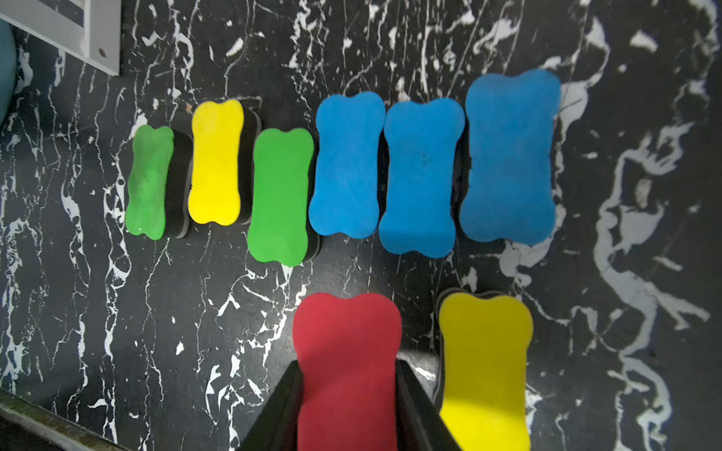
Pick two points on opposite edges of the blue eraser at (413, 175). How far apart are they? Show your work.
Physical size ≈ 3.1 cm
Opposite edges: (388, 173), (452, 179)
Size in the image = √((452 - 388)² + (179 - 173)²) = 64 px
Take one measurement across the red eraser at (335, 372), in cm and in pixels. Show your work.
Physical size ≈ 3.0 cm
Opposite edges: (302, 372), (395, 372)
Size in the image = 395 - 302 = 93 px
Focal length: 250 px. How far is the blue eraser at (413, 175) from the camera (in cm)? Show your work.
Distance = focal length × physical size / size in the image = 250 × 3.1 / 64 = 12.1 cm
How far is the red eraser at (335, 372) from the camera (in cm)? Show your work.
Distance = focal length × physical size / size in the image = 250 × 3.0 / 93 = 8.1 cm
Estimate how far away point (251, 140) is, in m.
0.16
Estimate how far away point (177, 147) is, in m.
0.17
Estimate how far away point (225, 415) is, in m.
0.18
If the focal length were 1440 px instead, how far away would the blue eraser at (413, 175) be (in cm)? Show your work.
Distance = focal length × physical size / size in the image = 1440 × 3.1 / 64 = 69.8 cm
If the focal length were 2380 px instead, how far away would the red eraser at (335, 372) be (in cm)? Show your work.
Distance = focal length × physical size / size in the image = 2380 × 3.0 / 93 = 76.8 cm
